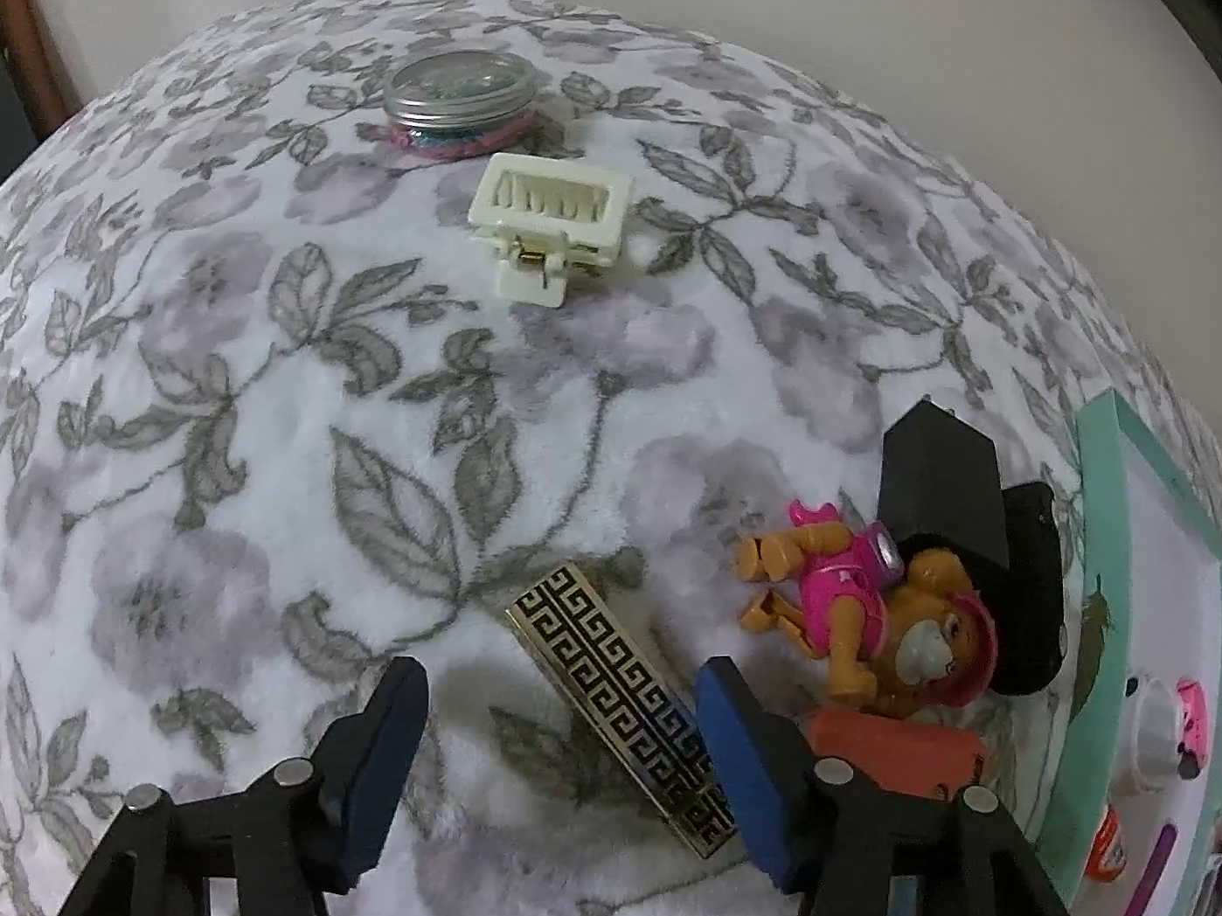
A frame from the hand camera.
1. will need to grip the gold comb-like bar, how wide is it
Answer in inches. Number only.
0.7
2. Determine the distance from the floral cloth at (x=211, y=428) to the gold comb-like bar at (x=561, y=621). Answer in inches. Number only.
5.0
